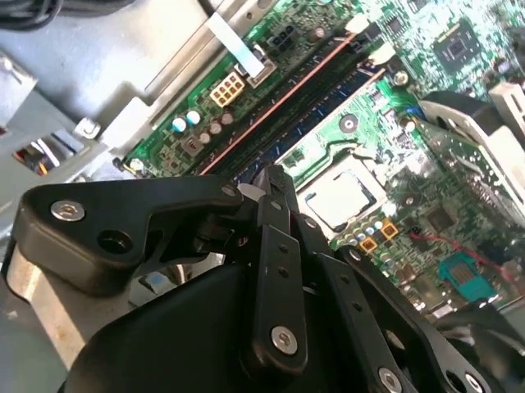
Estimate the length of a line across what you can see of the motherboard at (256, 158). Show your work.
Physical span ≈ 20.3 cm
Opposite edges: (124, 158), (490, 158)
Span in pixels = 490 - 124 = 366 px
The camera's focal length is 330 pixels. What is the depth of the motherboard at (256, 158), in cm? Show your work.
Depth = focal length * physical span / span in pixels = 330 * 20.3 / 366 = 18.3 cm
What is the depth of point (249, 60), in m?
0.166
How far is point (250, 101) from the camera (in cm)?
18.9
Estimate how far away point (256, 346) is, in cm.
5.9
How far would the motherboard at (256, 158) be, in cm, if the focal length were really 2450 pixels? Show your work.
Depth = focal length * physical span / span in pixels = 2450 * 20.3 / 366 = 135.9 cm
